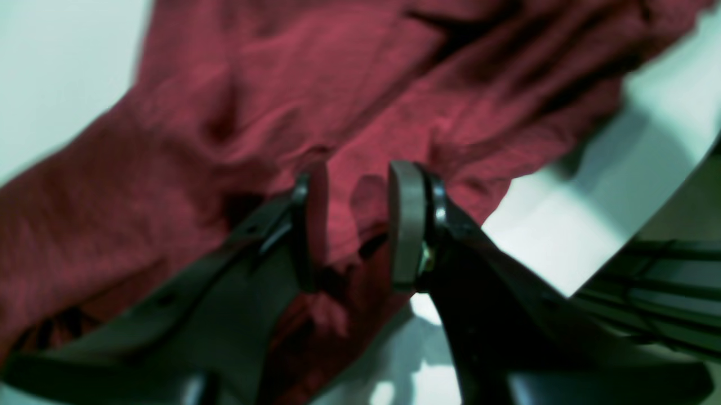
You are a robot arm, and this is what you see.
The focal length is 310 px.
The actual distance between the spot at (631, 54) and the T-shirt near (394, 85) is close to 0.12 m.
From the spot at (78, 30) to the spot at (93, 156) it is 0.07 m.
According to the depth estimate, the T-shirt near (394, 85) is 0.14 m from the camera.
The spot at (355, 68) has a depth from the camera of 0.14 m.
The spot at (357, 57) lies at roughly 0.14 m from the camera.
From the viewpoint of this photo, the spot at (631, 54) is 0.15 m away.
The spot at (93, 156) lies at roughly 0.13 m from the camera.
